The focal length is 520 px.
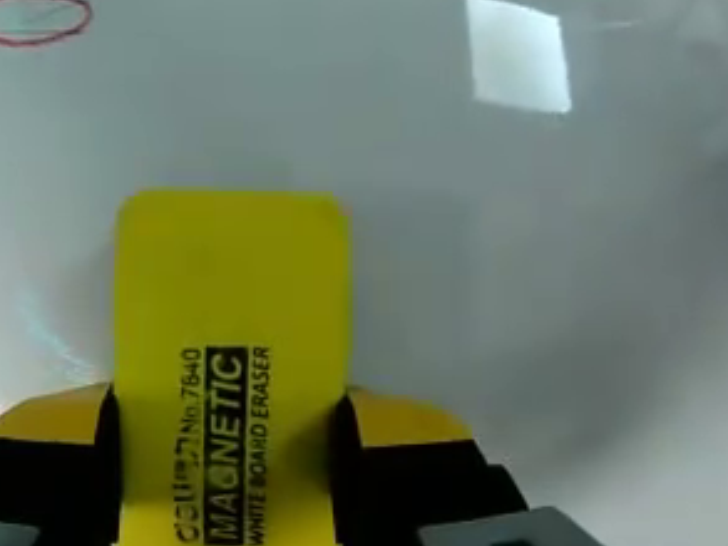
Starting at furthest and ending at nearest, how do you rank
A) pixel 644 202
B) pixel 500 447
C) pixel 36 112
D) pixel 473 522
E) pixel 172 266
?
pixel 644 202
pixel 500 447
pixel 36 112
pixel 172 266
pixel 473 522

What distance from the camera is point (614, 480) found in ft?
0.526

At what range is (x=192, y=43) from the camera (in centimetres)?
12.8

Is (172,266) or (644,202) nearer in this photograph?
(172,266)

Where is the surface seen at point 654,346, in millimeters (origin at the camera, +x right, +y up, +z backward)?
(105, -31, -167)

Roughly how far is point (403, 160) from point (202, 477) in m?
0.096

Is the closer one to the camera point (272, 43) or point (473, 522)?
point (473, 522)

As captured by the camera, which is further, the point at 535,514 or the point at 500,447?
the point at 500,447

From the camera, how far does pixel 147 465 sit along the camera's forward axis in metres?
0.089

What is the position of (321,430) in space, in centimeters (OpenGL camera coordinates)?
(-0.7, -3.1, -9.9)

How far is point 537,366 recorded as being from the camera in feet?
0.497

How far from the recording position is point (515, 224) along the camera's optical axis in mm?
151

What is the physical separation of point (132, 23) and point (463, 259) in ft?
0.375

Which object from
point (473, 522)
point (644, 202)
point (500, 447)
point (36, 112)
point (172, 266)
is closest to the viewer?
point (473, 522)

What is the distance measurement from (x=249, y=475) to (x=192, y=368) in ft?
0.078

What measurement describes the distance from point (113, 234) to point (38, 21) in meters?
0.069

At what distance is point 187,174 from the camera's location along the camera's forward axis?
126 mm

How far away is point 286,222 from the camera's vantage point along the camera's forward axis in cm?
10.1

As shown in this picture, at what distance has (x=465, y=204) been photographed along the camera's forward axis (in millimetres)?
147

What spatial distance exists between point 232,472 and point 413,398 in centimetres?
6.0

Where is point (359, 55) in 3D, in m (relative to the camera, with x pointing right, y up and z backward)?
(0.000, 0.061, -0.141)

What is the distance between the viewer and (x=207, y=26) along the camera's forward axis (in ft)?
0.423

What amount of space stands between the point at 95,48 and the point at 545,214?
0.462 feet
